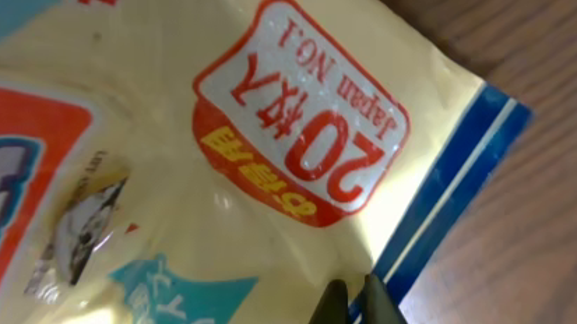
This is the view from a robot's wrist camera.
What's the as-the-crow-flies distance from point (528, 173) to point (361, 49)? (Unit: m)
0.061 m.

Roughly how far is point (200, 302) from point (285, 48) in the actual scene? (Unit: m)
0.064 m.

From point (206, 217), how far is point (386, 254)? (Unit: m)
0.047 m.

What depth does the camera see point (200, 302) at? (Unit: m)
0.113 m.

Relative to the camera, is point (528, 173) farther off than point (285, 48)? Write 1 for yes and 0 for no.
1

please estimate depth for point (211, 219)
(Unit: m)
0.111 m.

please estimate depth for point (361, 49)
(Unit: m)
0.099 m.

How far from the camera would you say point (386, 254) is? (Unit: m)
0.117 m.

